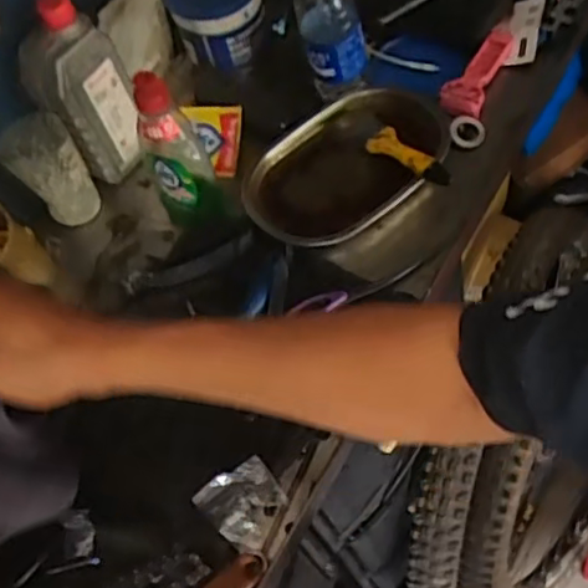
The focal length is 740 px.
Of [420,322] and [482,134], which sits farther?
[482,134]

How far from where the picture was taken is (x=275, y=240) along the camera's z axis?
2.405 feet

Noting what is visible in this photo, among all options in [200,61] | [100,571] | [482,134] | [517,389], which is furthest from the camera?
[200,61]

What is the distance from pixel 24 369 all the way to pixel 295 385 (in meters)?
0.159

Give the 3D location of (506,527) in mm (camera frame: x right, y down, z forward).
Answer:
(253, 278, 829)

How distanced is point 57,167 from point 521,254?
1.759ft

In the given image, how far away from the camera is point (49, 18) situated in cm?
72.6

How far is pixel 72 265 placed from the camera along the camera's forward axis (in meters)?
0.828

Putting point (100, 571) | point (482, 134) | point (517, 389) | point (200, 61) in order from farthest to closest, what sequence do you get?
point (200, 61)
point (482, 134)
point (100, 571)
point (517, 389)

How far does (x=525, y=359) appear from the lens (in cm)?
36.4

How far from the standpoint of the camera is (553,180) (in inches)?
48.50

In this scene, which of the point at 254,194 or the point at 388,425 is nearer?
the point at 388,425

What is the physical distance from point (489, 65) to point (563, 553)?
837mm

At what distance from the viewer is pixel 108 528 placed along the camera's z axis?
2.044 ft

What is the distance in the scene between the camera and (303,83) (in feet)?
2.921

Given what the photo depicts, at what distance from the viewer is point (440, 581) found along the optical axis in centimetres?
86.1

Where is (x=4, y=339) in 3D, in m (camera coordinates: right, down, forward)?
(-0.166, 0.029, 0.461)

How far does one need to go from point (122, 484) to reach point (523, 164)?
79.0cm

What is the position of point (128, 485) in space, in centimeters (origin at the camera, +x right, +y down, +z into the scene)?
(-13.6, 16.4, 63.7)

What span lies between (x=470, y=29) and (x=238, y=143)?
285 mm

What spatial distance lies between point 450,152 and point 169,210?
0.297m

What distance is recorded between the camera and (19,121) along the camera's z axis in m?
0.776

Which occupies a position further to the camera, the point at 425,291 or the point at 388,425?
the point at 425,291
